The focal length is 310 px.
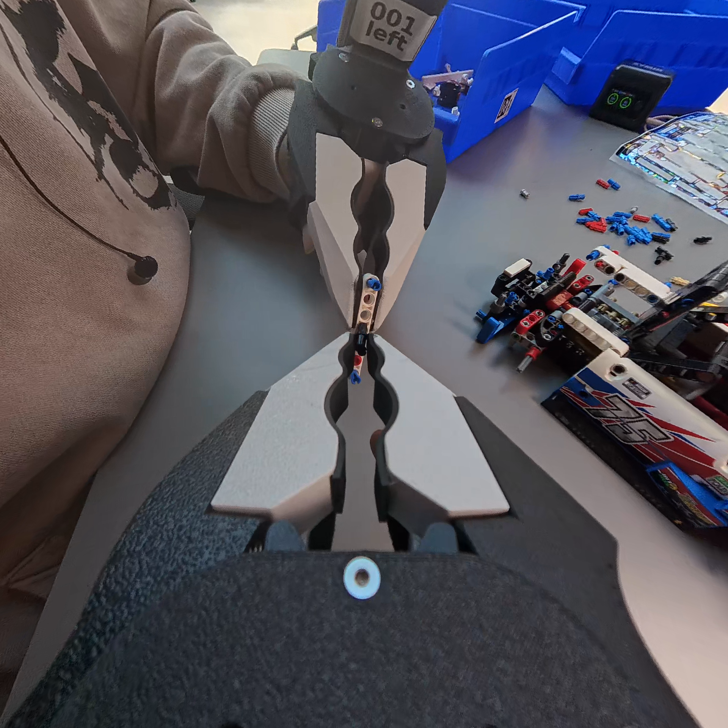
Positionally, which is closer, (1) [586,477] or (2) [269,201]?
(1) [586,477]

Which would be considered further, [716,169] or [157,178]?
[716,169]

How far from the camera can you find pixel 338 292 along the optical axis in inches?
5.97

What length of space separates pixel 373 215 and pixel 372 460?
15.2cm

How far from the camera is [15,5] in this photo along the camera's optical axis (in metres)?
0.171

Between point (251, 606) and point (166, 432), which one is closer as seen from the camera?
point (251, 606)

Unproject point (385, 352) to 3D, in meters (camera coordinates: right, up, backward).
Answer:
(0.008, 0.004, -0.117)

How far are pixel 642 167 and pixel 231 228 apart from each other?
0.490 metres

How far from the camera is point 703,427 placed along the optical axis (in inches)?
6.16

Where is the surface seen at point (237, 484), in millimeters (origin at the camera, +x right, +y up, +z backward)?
(-28, -27, -68)

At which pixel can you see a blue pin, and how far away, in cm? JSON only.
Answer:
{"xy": [372, 282], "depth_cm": 14.2}

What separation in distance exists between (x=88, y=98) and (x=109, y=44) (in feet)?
0.227

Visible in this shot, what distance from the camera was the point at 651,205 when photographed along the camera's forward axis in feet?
1.144

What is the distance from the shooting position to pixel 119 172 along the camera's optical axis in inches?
8.50

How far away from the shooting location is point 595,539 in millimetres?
165

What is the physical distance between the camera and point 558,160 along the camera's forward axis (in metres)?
0.393

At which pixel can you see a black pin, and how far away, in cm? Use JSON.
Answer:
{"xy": [360, 343], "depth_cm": 13.7}

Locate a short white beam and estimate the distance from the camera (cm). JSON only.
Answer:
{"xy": [366, 305], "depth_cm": 14.8}

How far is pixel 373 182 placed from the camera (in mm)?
192

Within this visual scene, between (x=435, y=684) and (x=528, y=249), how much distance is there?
0.334 m

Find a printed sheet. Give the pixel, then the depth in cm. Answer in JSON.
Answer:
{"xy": [677, 157], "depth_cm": 37.5}
